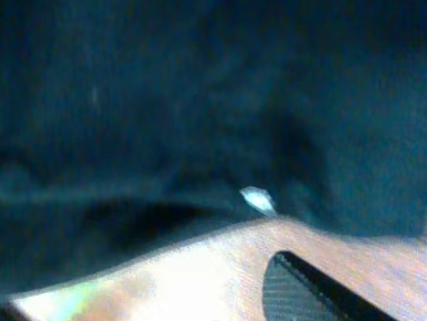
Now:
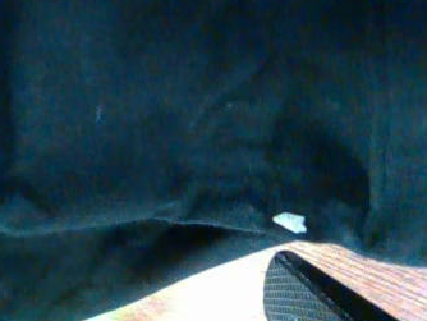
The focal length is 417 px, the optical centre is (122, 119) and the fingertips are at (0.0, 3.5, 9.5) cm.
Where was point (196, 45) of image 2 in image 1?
[187, 38]
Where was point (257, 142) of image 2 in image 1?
[234, 128]
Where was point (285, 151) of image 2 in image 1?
[258, 137]
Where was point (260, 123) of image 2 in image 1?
[237, 112]
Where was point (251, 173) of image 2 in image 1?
[227, 155]
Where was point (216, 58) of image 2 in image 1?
[204, 51]
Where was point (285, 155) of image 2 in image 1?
[258, 141]
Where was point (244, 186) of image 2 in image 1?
[221, 167]
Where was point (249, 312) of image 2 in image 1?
[215, 291]
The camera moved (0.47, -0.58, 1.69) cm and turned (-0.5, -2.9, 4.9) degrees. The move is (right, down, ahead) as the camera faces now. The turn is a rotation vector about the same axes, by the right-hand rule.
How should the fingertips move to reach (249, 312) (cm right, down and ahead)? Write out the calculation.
Match in image 1: (215, 291)
Lens distortion: small
With the camera's turn undone = (215, 291) rotated by (0.5, 2.9, -4.9) degrees = (251, 280)
Shift in y = 280 − 312 = -32 px
Pixels from centre = 280 − 119 = 161 px
Depth = (focal length × move down − pixels from centre × move ahead) ÷ shift = (417 × (-0.58) − 161 × 1.69) ÷ (-32) = (-241.86 − 272.09) ÷ (-32) = -513.95 ÷ (-32) = 16.1 cm
Right of the camera = (x − centre x) × depth ÷ focal length = (249 − 122) × 16.1 ÷ 417 = 4.9 cm
Down from the camera = (y − centre y) × depth ÷ focal length = (312 − 119) × 16.1 ÷ 417 = 7.5 cm
Offset = (right, down, depth) − fingertips = (4.9, 7.5, 16.1) − (0.0, 3.5, 9.5) = (4.9, 4.0, 6.6) cm
Would closing now pinch that exact spot? no
